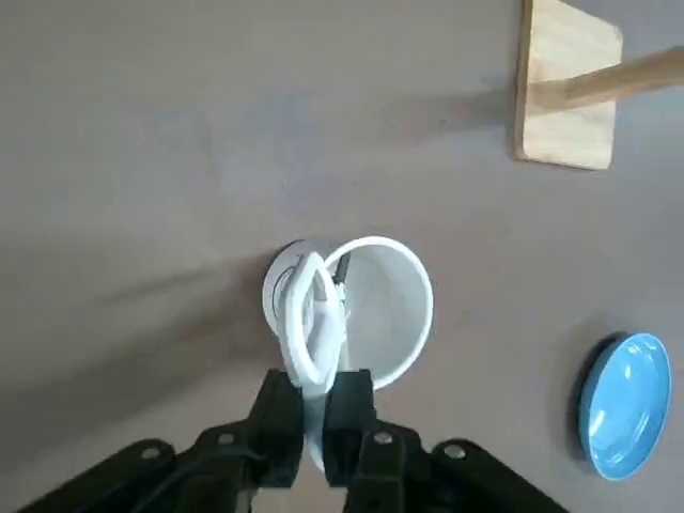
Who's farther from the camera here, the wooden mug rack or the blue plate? blue plate
